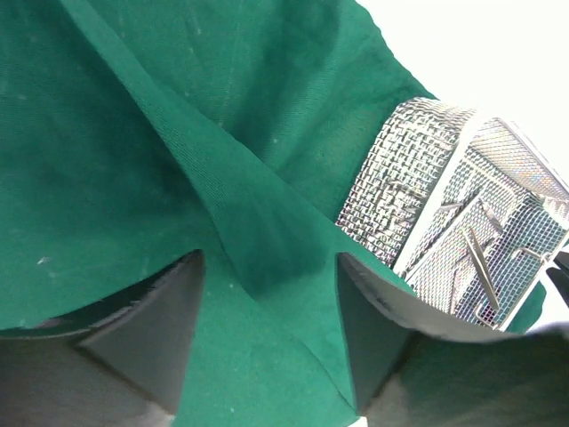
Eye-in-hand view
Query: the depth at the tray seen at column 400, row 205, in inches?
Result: 8.4
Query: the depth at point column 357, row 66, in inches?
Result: 7.5
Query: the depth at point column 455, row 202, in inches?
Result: 13.7
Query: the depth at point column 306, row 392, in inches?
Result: 9.4
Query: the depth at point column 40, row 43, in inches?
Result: 5.0
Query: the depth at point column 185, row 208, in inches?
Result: 7.2
